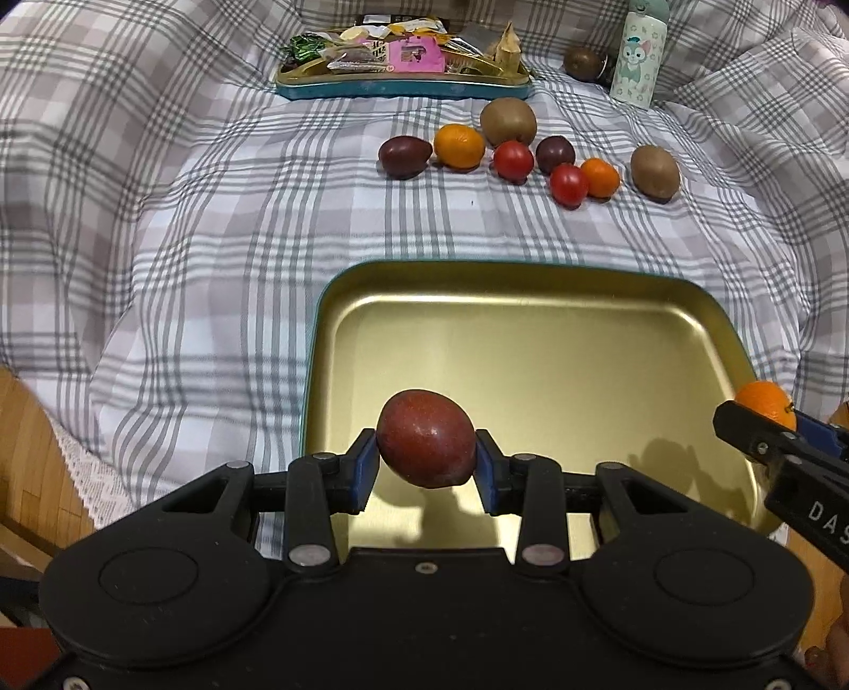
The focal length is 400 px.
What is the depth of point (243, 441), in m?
0.219
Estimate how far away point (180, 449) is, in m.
0.208
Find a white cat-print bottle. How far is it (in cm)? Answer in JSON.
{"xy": [641, 66], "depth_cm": 39.3}
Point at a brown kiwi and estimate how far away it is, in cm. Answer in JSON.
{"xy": [505, 118], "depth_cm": 31.3}
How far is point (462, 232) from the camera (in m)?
0.281
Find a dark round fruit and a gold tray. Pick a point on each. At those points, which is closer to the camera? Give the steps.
Dark round fruit: at (425, 434), depth ≈ 12.7 cm
Gold tray: at (582, 367), depth ≈ 25.8 cm
Comparison: 12.7 < 25.8
Closer to the camera: dark round fruit
